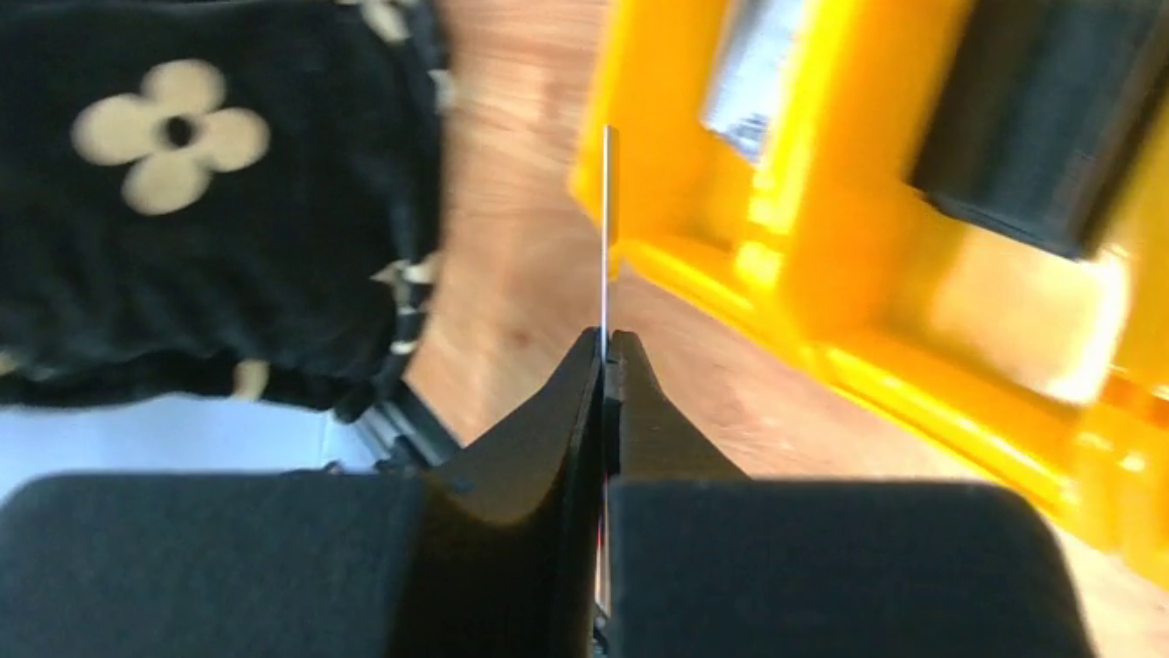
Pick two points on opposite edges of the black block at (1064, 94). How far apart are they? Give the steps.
Physical size ≈ 6.5 cm
Opposite edges: (955, 55), (1152, 126)
Apparent size = √((1152 − 955)² + (126 − 55)²) = 209 px
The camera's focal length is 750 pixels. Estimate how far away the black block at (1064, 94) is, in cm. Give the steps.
Depth = focal length × physical size ÷ apparent size = 750 × 6.5 ÷ 209 = 23.3 cm
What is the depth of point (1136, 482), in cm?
17.0
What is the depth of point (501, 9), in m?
0.572
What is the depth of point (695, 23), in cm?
34.6
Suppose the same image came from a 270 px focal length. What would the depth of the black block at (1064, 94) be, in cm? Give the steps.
Depth = focal length × physical size ÷ apparent size = 270 × 6.5 ÷ 209 = 8.4 cm
